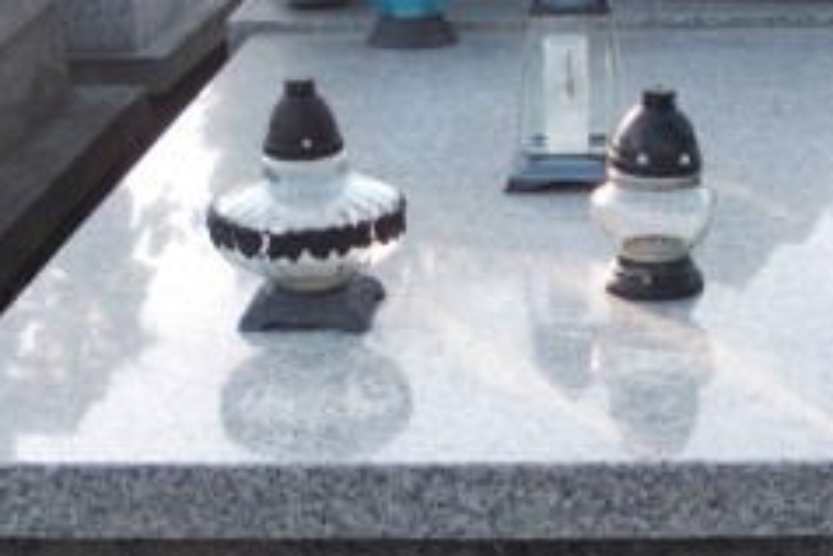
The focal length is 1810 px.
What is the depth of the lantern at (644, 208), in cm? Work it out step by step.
Endpoints: (642, 91), (678, 303)
Real size ≈ 19.5 cm
Size in pixels = sqrt((678 - 642)^2 + (303 - 91)^2) = 215 px
Depth = focal length * real size / size in pixels = 1810 * 19.5 / 215 = 164.2 cm
